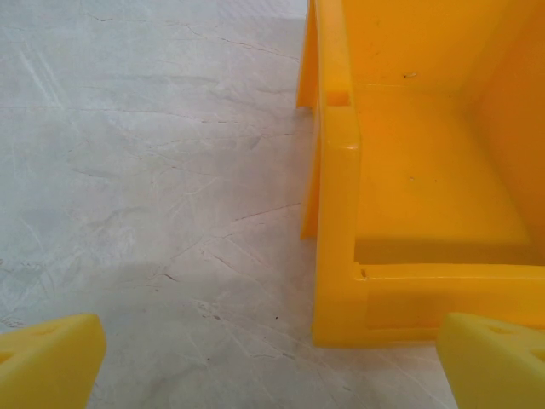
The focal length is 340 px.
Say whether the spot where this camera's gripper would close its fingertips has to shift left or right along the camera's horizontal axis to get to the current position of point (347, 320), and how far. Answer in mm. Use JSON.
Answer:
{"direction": "right", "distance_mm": 24}

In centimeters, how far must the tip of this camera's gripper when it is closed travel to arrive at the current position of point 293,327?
4.6

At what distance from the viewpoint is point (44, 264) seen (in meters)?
0.147

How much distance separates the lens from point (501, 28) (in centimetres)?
18.2

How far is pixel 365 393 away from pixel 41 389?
4.09 inches

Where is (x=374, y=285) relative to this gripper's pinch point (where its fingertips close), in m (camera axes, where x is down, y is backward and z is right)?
(-0.011, -0.007, 0.031)

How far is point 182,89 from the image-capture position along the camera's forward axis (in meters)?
0.217

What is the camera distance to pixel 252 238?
158mm

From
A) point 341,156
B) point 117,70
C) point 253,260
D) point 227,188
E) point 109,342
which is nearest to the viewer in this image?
point 341,156

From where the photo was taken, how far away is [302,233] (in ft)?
0.510

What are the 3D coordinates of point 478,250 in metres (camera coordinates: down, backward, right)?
(0.021, -0.154, 0.098)

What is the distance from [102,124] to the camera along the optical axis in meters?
0.197

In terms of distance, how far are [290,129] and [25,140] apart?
0.152m

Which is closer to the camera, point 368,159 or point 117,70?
point 368,159

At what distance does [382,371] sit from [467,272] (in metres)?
0.053

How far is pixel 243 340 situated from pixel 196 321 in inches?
0.81

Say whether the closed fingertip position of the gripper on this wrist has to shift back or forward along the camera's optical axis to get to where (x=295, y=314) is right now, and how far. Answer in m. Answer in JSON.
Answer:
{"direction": "forward", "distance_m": 0.045}

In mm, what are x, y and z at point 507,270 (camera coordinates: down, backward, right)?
(20, -102, 74)

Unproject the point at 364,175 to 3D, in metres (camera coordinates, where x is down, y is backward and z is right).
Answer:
(-0.016, -0.178, 0.051)

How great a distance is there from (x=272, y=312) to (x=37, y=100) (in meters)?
0.196

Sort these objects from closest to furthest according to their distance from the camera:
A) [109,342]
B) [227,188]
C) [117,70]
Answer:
[109,342] → [227,188] → [117,70]

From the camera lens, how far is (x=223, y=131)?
0.196 metres

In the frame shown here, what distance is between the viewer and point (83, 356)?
84 millimetres

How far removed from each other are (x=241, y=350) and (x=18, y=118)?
0.622ft

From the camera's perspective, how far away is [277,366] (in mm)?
127

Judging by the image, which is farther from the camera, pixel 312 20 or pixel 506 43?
pixel 506 43

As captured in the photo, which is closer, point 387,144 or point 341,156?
point 341,156
